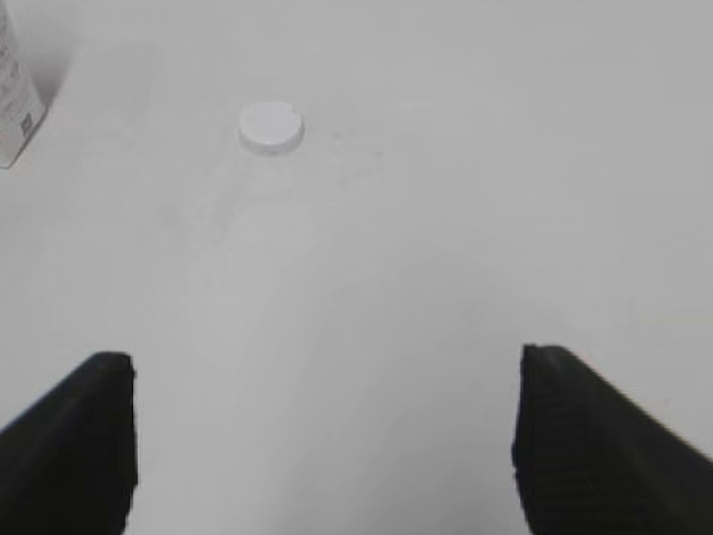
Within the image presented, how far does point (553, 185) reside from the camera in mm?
464

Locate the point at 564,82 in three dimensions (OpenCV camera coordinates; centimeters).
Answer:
(13.9, -12.4, 51.7)

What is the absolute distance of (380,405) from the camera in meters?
0.38

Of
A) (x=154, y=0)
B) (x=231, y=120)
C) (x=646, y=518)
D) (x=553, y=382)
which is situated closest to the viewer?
(x=646, y=518)

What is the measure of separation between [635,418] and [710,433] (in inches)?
12.53

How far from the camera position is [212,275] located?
1.362 ft

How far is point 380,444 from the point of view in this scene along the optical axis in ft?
1.20

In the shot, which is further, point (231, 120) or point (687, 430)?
point (231, 120)

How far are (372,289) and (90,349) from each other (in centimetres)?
14.8

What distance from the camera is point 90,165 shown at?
0.46 m

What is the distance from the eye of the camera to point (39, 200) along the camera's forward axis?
0.44 m

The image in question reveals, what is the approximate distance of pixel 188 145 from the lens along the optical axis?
468mm

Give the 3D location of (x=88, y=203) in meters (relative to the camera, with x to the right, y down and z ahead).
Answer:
(-0.154, -0.037, 0.440)

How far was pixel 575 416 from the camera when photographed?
9.9 centimetres

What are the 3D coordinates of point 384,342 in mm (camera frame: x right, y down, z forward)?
(14, 39, 397)

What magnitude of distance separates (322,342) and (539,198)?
6.37 inches

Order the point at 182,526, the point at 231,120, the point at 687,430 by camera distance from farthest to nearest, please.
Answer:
the point at 231,120 → the point at 687,430 → the point at 182,526

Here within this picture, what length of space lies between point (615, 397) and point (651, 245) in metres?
0.37

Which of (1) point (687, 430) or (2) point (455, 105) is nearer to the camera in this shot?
(1) point (687, 430)

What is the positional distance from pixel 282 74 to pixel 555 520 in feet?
1.44

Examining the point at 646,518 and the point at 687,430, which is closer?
the point at 646,518

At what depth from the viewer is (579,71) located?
1.717 ft

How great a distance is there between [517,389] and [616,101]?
0.746ft
